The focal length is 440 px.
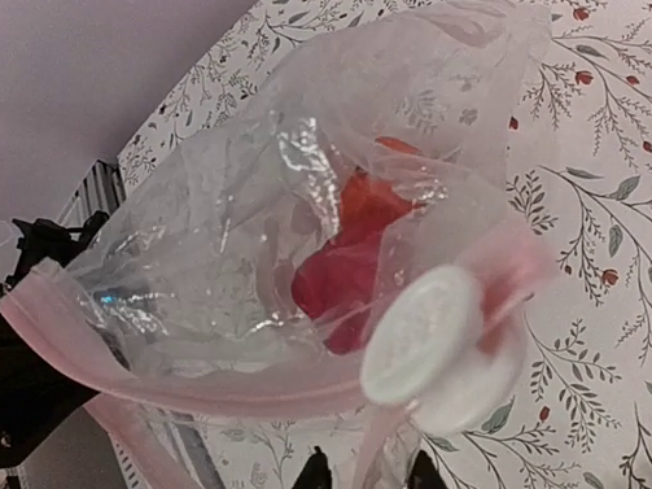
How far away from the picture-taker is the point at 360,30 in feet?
1.41

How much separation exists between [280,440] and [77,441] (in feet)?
1.23

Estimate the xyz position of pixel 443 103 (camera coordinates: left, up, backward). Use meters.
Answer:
(-0.098, 0.119, -0.349)

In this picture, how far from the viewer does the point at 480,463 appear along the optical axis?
26.6 centimetres

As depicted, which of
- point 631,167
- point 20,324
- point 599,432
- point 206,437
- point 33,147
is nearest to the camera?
point 20,324

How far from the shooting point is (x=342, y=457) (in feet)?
1.05

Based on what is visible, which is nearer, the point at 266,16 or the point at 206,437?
the point at 206,437

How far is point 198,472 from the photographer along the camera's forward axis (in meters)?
0.39

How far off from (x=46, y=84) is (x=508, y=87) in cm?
62.3

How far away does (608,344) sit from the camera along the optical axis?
24.3 centimetres

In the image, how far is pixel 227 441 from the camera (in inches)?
15.05

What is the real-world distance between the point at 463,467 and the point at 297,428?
5.58 inches

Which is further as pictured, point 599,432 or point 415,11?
point 415,11

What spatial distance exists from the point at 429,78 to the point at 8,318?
0.35 metres

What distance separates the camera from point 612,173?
0.883 ft

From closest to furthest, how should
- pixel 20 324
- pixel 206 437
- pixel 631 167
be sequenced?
pixel 20 324 < pixel 631 167 < pixel 206 437

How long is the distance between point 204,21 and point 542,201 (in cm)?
55.6

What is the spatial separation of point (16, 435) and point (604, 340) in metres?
0.32

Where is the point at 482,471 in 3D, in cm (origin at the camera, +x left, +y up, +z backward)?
(-10.5, -15.7, -26.3)

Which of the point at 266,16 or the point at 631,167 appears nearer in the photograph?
the point at 631,167

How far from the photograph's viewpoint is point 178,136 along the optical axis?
559 millimetres

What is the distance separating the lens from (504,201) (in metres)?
0.30

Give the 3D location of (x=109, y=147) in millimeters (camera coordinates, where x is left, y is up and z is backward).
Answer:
(372, 164, -683)
